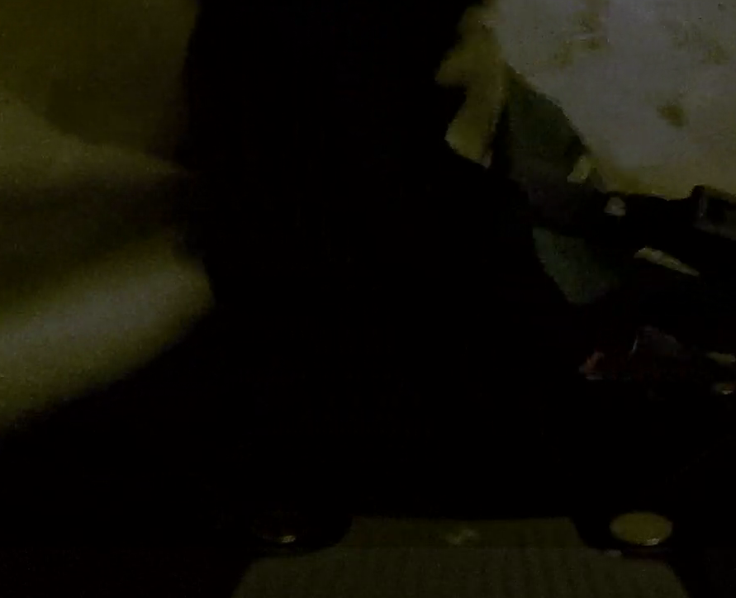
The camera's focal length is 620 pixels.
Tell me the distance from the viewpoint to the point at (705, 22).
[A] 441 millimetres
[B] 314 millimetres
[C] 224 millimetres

A

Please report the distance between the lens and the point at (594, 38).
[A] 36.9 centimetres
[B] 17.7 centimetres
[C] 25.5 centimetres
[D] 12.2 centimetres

A

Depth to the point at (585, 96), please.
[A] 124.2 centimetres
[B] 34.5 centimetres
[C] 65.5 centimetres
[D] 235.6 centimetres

B

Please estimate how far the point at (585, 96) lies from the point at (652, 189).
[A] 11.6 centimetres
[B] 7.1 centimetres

B

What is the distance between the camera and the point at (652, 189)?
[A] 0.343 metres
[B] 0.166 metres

A

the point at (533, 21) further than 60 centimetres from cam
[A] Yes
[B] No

B

